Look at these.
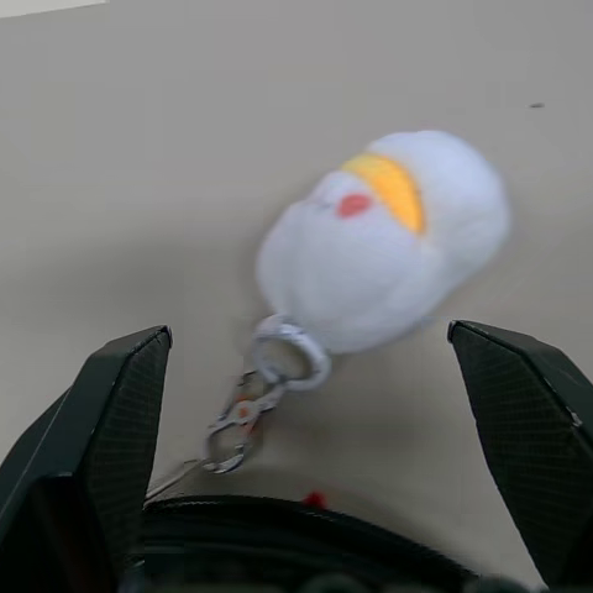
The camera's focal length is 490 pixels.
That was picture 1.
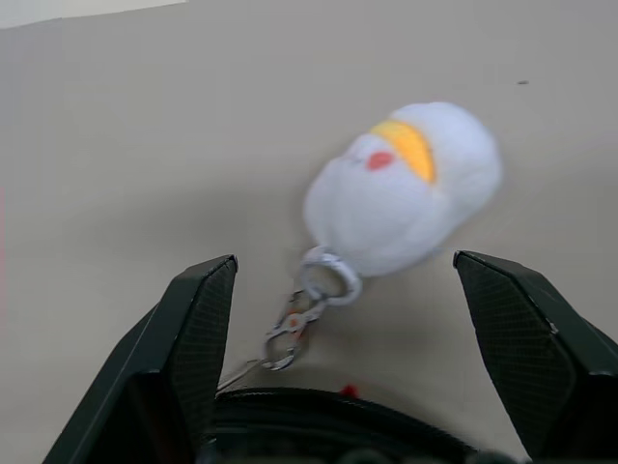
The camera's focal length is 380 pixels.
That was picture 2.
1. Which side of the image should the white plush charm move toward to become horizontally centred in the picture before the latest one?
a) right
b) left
b
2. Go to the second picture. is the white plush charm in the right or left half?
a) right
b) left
a
